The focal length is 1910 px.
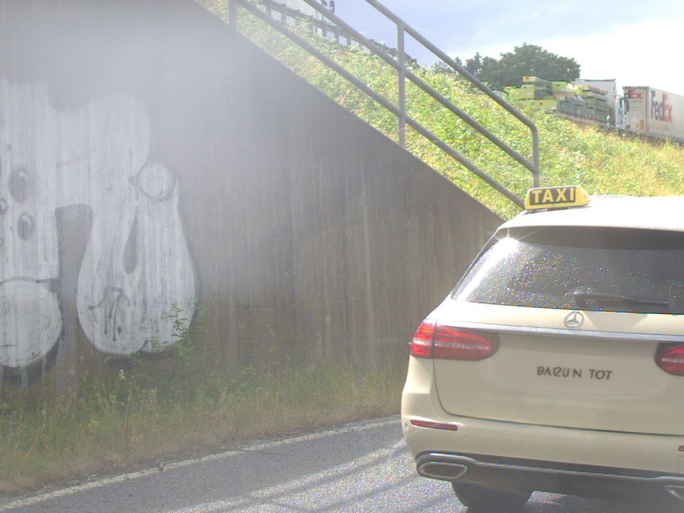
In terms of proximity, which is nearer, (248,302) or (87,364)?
(87,364)

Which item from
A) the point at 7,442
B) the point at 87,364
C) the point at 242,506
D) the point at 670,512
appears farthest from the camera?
the point at 87,364

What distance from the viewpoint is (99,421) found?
12.3 m

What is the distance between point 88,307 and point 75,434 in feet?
6.47

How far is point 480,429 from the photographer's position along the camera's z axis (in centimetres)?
773

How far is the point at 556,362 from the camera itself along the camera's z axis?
7619 mm

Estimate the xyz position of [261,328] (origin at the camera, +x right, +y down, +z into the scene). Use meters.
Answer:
(-0.62, 0.55, 14.75)

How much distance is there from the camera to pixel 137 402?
13.4 metres

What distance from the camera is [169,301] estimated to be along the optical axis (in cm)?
1399

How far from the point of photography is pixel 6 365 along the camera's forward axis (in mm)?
12550

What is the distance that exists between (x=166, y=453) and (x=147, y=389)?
80.6 inches

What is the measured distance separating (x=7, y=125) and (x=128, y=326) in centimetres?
181

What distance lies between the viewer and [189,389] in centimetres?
1326

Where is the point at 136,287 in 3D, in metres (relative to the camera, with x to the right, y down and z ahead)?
(-1.48, 0.22, 13.72)

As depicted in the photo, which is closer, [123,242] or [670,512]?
[670,512]

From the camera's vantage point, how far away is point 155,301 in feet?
45.5

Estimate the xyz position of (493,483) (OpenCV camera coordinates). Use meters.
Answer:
(0.61, 0.90, 7.67)

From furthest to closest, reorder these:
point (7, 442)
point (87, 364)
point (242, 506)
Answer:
1. point (87, 364)
2. point (7, 442)
3. point (242, 506)

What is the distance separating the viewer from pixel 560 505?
7.55 m

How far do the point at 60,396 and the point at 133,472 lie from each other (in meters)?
2.92

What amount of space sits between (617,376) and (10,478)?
354cm

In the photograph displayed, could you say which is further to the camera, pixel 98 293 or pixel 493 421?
pixel 98 293

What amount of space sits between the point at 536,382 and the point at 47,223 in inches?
238
